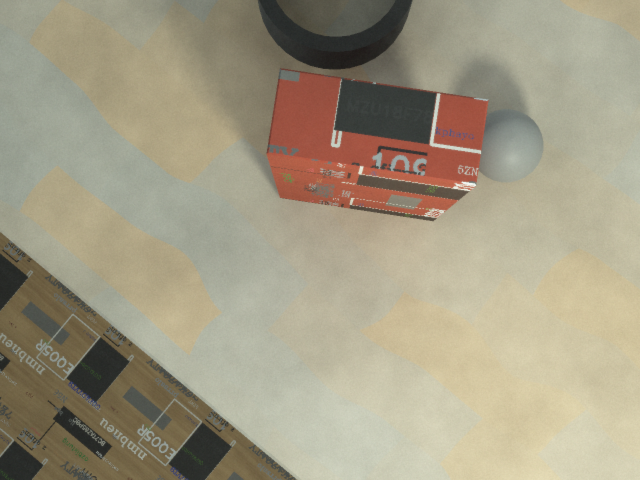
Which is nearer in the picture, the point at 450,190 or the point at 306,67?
the point at 450,190

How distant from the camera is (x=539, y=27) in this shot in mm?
715

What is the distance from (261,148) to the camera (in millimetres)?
710

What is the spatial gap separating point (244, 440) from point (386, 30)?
920mm

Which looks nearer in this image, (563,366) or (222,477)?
(563,366)

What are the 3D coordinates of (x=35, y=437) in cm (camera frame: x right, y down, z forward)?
(-36.1, 25.1, 149.6)

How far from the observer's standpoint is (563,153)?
71.0 centimetres

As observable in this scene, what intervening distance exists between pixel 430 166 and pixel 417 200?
0.305 feet

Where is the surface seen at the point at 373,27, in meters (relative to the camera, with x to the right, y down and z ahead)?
(0.030, -0.120, 0.666)

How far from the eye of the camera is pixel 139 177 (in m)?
0.71

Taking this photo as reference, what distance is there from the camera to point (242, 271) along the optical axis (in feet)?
2.31

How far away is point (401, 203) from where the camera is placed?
635 millimetres

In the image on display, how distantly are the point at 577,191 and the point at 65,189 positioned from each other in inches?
12.13

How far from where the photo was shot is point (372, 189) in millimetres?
590

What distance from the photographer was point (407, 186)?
55.6 centimetres

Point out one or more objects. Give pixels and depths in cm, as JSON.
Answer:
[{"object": "box", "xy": [373, 145], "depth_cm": 51.7}]

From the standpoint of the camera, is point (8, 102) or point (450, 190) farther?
point (8, 102)

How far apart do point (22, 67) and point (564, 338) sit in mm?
365
